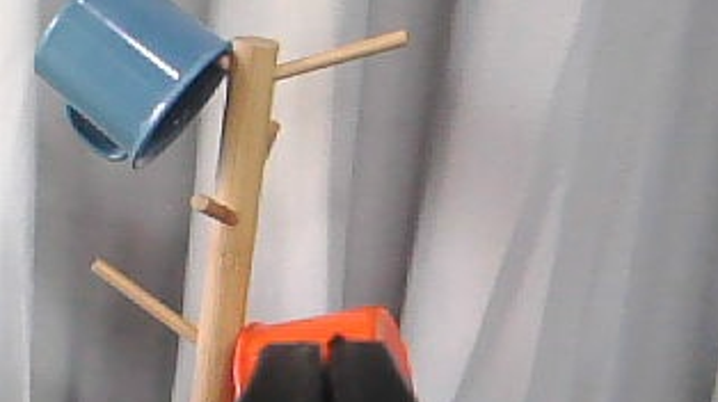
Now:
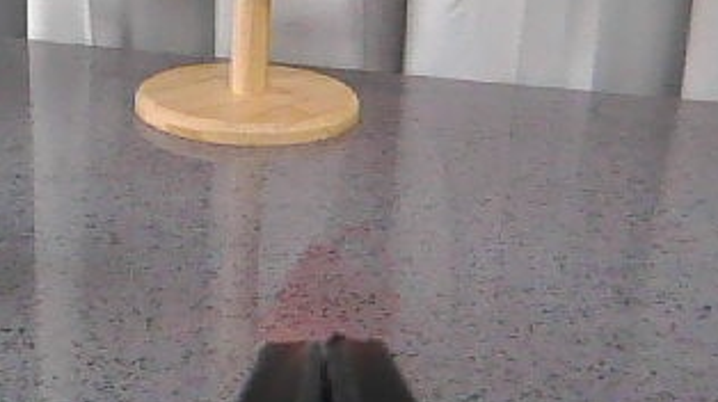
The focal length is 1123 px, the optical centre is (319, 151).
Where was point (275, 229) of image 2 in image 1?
out of view
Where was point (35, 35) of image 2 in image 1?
out of view
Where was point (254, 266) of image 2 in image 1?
out of view
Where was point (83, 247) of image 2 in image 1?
out of view
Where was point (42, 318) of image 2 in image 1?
out of view
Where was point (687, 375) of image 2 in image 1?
out of view
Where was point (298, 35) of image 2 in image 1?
out of view
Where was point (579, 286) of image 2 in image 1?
out of view
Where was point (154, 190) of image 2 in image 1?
out of view
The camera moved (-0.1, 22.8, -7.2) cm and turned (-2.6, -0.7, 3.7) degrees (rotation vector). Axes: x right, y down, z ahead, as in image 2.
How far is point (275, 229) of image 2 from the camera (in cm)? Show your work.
Same point in image 1: out of view, so can't triangulate
Depth by eye ≈ 51.0 cm
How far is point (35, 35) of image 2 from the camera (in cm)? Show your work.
Same point in image 1: out of view, so can't triangulate
Depth by eye ≈ 81.3 cm
